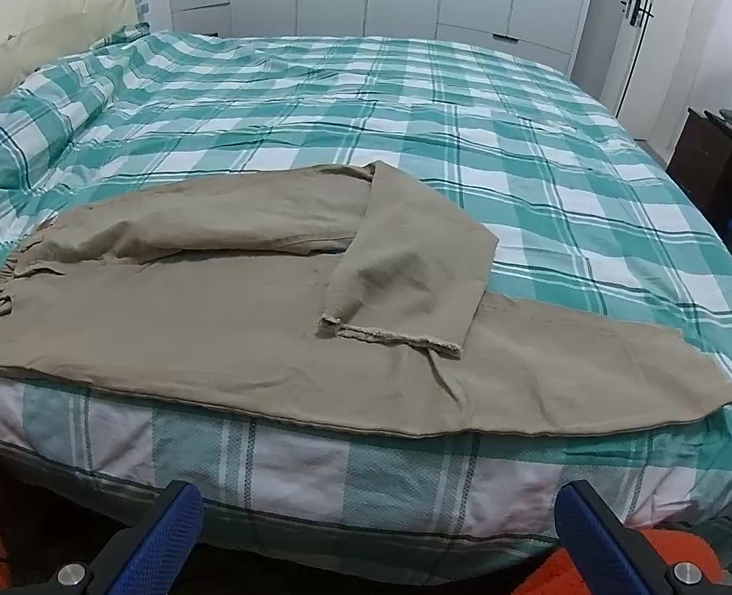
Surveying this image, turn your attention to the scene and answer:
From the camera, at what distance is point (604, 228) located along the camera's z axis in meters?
0.565

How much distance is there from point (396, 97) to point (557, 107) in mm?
451

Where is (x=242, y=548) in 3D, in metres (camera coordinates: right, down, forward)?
(-0.122, 0.236, 0.334)

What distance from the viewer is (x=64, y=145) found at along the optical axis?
73.7 cm

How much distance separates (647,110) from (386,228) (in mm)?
2890

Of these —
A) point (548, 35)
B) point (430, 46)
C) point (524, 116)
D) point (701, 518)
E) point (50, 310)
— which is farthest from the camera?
point (548, 35)

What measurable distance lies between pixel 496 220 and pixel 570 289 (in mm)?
148

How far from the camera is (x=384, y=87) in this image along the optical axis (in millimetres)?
946

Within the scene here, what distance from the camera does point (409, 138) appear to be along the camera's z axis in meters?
0.713

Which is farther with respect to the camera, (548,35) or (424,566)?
(548,35)

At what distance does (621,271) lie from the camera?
0.493 m

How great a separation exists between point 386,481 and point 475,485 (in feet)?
0.232

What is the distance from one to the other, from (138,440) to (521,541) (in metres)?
0.345

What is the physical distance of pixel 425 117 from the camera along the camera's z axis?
802 millimetres

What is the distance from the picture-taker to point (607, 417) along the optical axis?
0.295 meters

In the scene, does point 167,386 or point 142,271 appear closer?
point 167,386

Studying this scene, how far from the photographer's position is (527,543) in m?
0.298

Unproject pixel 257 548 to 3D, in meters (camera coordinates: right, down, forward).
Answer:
(-0.104, 0.230, 0.328)

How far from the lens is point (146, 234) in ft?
1.518

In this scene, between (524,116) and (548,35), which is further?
(548,35)

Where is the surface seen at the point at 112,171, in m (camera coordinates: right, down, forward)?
(-0.475, -0.257, 0.659)

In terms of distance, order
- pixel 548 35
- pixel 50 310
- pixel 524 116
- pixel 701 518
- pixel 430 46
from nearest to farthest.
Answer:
pixel 701 518 < pixel 50 310 < pixel 524 116 < pixel 430 46 < pixel 548 35

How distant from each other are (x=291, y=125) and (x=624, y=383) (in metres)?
0.704
